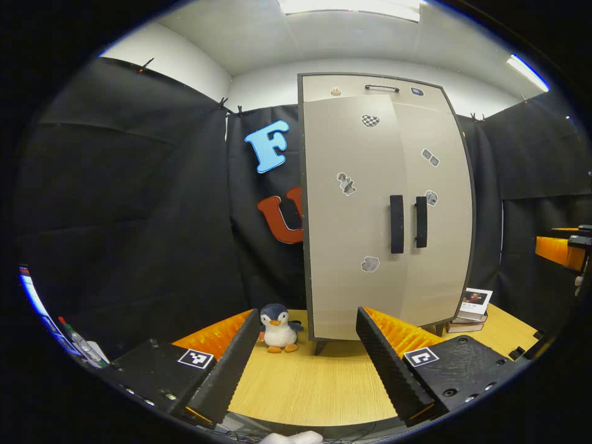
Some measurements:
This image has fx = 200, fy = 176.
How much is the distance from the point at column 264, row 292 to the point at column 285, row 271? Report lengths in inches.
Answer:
roughly 8.8 inches
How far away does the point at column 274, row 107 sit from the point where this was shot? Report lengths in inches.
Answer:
roughly 42.1 inches
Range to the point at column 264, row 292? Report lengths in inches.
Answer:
roughly 46.3 inches
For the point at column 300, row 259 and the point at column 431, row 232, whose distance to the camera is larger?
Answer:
the point at column 300, row 259
